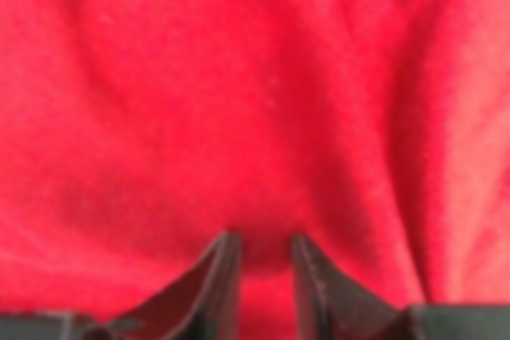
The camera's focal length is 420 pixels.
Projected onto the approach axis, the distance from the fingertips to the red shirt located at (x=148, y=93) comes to 19 millimetres.
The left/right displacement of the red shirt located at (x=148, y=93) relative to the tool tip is 34 millimetres left.
